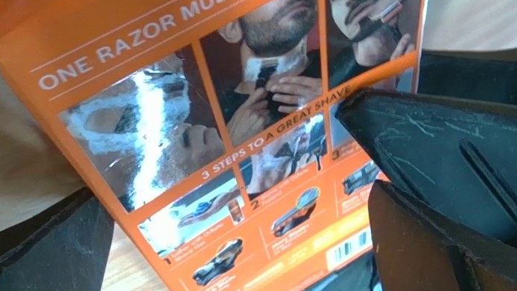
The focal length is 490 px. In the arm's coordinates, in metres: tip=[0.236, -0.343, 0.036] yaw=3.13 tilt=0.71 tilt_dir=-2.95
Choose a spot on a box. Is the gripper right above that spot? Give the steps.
Box: at (210, 79)
Where the gripper would land: (242, 189)
Gap right in the picture ≈ -0.012 m
Gap up in the picture ≈ 0.048 m
Picture right, in the arm's axes = (cos(yaw), sin(yaw)) = (cos(3.13), sin(3.13)) = (-1.000, 0.012)
Picture up, in the arm's axes = (-sin(yaw), cos(yaw)) = (-0.012, -1.000)
Move = gap right × picture right + gap up × picture up = -0.012 × (-1.000, 0.012) + 0.048 × (-0.012, -1.000) = (0.011, -0.048) m
New position = tip + move = (0.236, -0.343) + (0.011, -0.048) = (0.247, -0.391) m
Length of the move = √(0.011² + (-0.048)²) = 0.049 m
Lined up (within 0.02 m)? 0.049 ≥ 0.02, so no
